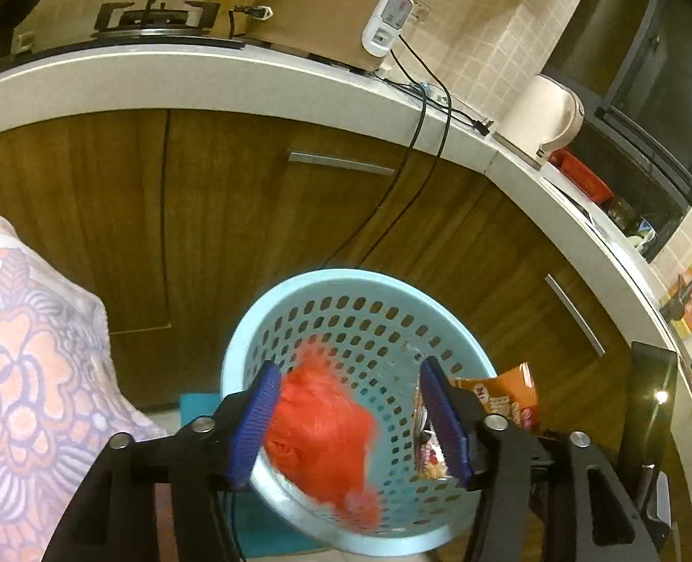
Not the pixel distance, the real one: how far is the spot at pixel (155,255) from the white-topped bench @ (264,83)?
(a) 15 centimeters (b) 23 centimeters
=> (b) 23 centimeters
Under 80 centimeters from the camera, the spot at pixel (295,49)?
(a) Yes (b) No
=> (a) Yes
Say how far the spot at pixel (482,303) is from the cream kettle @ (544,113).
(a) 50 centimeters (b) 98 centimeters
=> (a) 50 centimeters
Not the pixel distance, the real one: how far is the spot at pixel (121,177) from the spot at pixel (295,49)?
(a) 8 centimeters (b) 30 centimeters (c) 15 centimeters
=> (b) 30 centimeters
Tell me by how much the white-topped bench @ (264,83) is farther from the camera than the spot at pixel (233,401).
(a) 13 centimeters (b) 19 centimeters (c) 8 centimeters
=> (a) 13 centimeters
